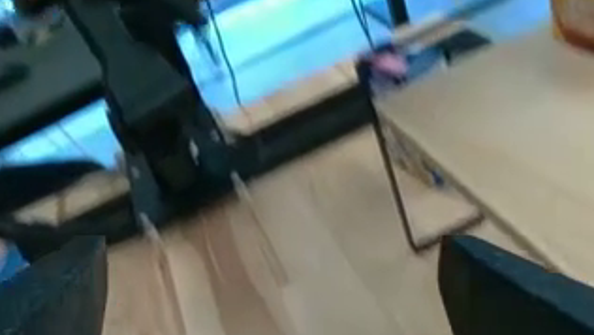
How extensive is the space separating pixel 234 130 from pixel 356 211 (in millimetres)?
229

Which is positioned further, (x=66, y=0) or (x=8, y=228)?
(x=8, y=228)

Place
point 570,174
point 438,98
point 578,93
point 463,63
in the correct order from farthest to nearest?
point 463,63, point 438,98, point 578,93, point 570,174

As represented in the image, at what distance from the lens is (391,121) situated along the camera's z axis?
41.7cm

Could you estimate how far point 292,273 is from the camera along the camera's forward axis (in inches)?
21.41

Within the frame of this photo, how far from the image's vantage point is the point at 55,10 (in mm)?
335

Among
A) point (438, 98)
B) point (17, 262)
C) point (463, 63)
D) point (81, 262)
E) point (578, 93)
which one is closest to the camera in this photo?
point (81, 262)

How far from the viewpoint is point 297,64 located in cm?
286.6

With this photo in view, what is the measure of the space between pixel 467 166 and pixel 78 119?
763 millimetres

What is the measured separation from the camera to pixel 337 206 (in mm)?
602

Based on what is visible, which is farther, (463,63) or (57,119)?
(57,119)

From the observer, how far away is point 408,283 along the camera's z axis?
0.498m

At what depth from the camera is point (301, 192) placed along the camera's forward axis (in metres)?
0.637

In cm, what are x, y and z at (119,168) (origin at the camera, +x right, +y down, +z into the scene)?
(-23.6, 0.1, 78.5)

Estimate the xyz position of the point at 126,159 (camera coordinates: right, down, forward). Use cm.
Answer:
(-21.9, -1.1, 76.2)

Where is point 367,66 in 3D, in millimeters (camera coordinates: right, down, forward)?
(61, -90, 552)

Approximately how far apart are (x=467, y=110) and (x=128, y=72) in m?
0.338

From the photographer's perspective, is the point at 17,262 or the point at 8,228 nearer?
the point at 17,262

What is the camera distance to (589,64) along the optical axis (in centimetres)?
39.6

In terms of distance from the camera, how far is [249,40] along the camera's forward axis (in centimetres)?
330.4

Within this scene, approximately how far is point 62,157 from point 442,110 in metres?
0.750

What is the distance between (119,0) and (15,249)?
264 millimetres

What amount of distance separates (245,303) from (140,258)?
155mm
